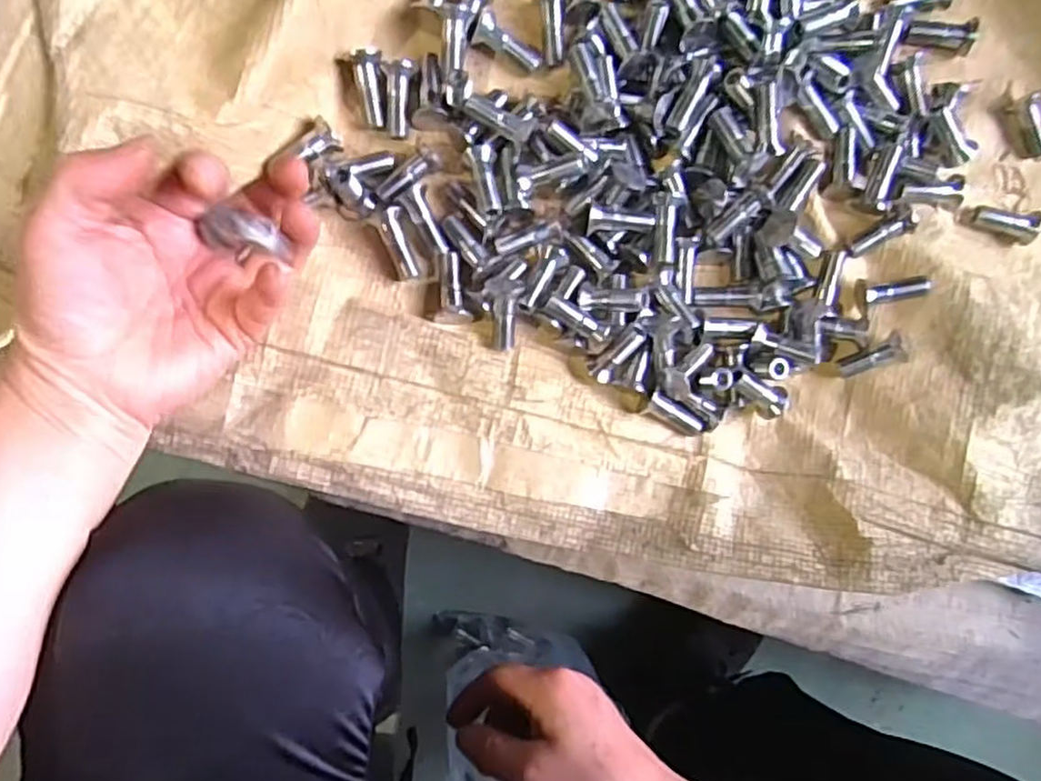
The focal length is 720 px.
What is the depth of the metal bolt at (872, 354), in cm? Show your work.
Endpoints: (838, 374), (903, 342)
Physical size ≈ 3.9 cm
Size in the image = sqrt((903 - 838)^2 + (374 - 342)^2) = 72 px
Depth = focal length * physical size / size in the image = 720 * 3.9 / 72 = 39.0 cm
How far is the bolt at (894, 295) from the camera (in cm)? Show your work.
Endpoints: (856, 303), (930, 279)
Physical size ≈ 4.2 cm
Size in the image = sqrt((930 - 856)^2 + (303 - 279)^2) = 78 px
Depth = focal length * physical size / size in the image = 720 * 4.2 / 78 = 38.8 cm
